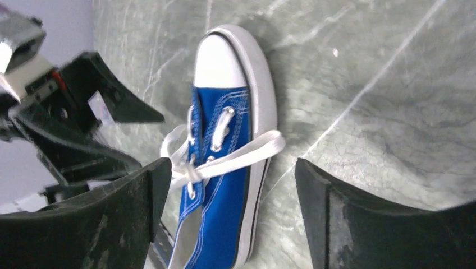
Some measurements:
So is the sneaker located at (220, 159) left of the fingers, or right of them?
That's left.
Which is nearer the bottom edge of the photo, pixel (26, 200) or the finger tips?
Pixel (26, 200) is closer to the bottom edge than the finger tips.
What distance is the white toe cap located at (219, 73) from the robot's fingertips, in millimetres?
Distance is 89 mm.
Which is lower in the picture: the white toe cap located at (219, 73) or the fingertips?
The fingertips are lower in the picture.
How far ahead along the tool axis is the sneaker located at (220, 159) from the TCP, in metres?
0.036 m in the pointing direction.
